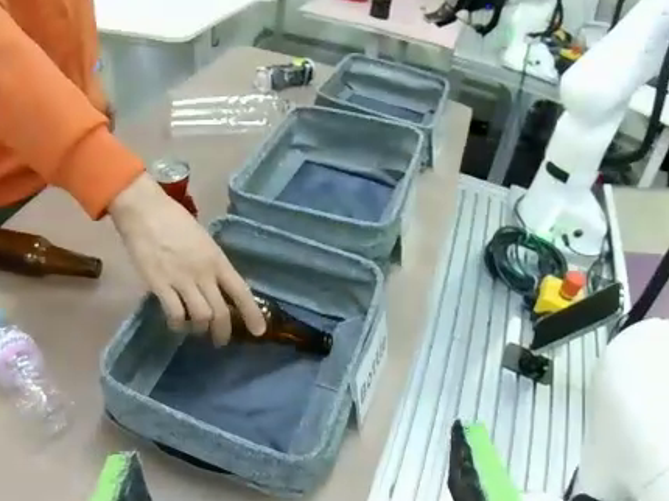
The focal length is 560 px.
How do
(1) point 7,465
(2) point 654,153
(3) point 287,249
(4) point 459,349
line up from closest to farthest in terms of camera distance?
(1) point 7,465
(3) point 287,249
(4) point 459,349
(2) point 654,153

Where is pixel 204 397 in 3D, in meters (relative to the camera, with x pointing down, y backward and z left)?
(0.154, -0.568, 0.136)

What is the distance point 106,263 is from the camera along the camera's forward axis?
0.700 metres

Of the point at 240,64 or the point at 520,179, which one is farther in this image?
the point at 520,179

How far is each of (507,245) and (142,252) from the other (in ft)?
2.548

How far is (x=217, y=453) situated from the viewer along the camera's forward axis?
1.547 ft

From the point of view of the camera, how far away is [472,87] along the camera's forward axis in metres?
2.939

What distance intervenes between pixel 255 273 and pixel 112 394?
273 mm

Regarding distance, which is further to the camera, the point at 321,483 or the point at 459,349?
the point at 459,349

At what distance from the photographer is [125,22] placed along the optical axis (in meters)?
1.426

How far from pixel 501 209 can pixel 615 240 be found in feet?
0.864

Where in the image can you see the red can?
(175, 179)

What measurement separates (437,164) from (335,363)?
20.99 inches

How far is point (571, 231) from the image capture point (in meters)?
1.097

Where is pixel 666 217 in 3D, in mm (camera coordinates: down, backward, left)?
(-92, -1142, -765)

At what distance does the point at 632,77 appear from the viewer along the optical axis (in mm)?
851

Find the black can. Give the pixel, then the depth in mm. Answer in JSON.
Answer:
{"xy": [287, 75], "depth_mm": 1157}

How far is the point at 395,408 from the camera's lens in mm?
608

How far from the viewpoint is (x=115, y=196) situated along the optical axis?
497 millimetres
